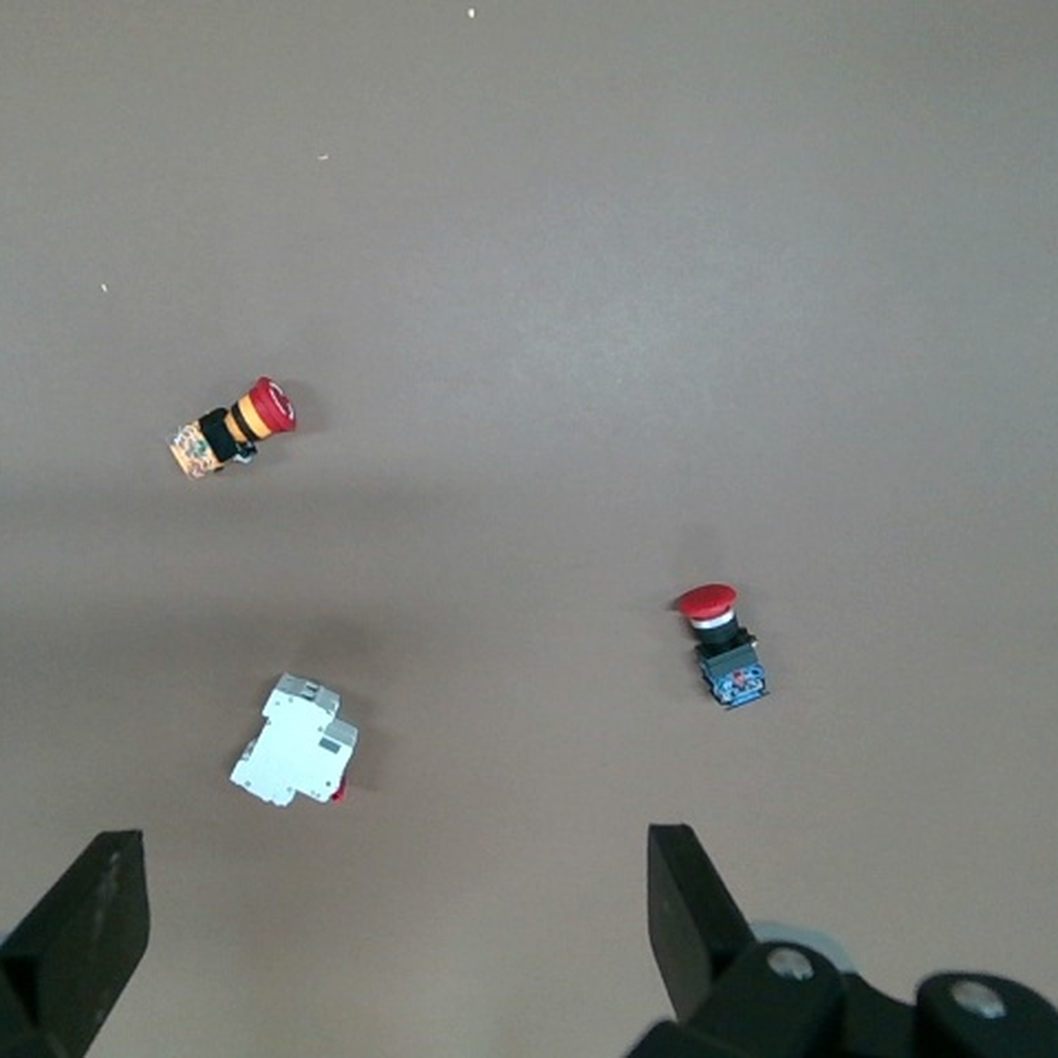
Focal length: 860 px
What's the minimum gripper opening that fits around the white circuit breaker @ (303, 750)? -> 2.4 inches.
